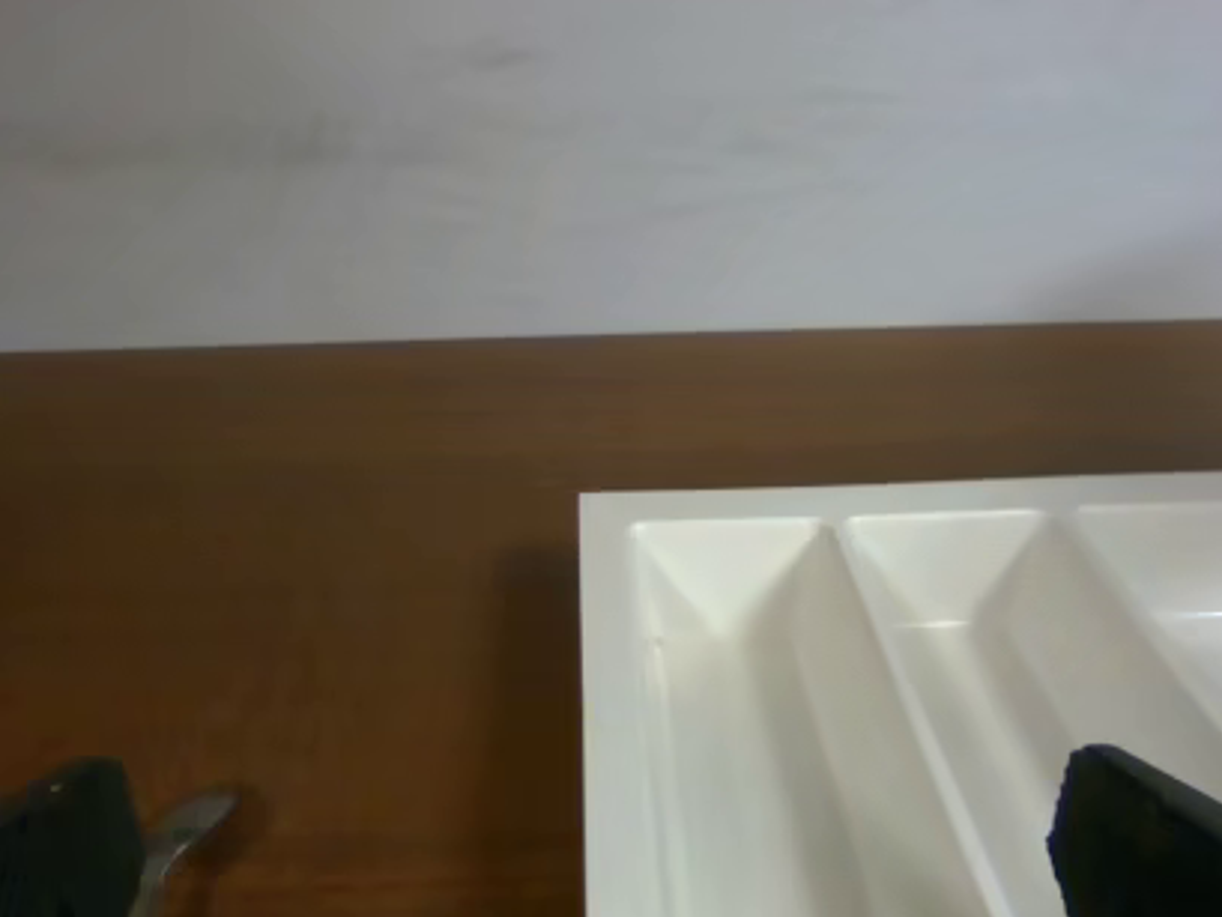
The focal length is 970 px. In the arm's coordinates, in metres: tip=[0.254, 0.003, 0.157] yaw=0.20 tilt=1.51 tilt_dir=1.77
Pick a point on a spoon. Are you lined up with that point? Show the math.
Spoon: pixel (204, 810)
Where the gripper would land if lowered vertically: below the picture
Offset right in the picture ≈ -0.124 m
Offset up in the picture ≈ 0.137 m
Picture right, in the arm's axes = (cos(yaw), sin(yaw)) = (cos(0.20), sin(0.20)) = (0.980, 0.199)
Picture up, in the arm's axes = (-sin(yaw), cos(yaw)) = (-0.199, 0.980)
Move = offset right × picture right + offset up × picture up = -0.124 × (0.980, 0.199) + 0.137 × (-0.199, 0.980) = (-0.149, 0.110) m
Target = tip + move = (0.254, 0.003) + (-0.149, 0.110) = (0.105, 0.113) m
Distance to move = √((-0.149)² + 0.110²) = 0.185 m
Lined up (within 0.02 m)? 0.185 ≥ 0.02, so no
